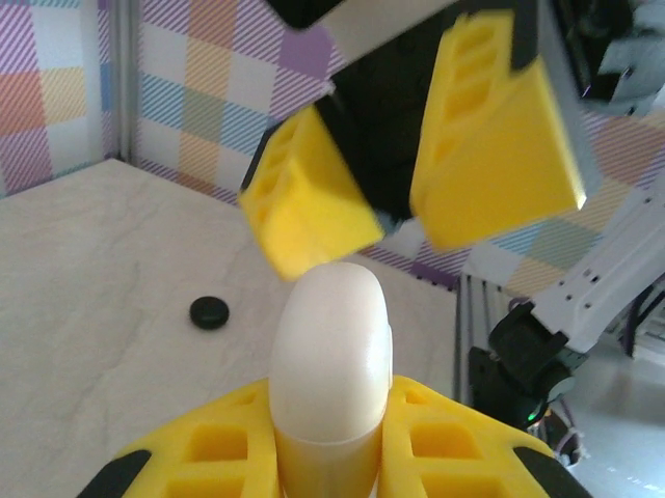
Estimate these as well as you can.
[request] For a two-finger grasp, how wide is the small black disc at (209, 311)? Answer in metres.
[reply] Around 0.047 metres
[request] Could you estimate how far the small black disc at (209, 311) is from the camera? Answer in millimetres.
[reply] Around 503 millimetres
